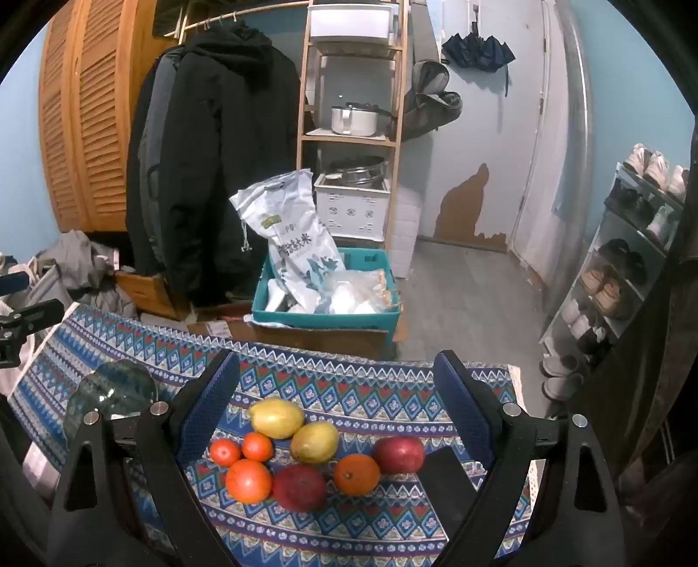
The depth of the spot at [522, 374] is 34 in.
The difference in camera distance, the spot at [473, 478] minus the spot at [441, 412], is -4 in.
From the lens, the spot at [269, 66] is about 25 in away.
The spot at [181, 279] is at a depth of 26 in.
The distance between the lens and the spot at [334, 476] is 11 in.
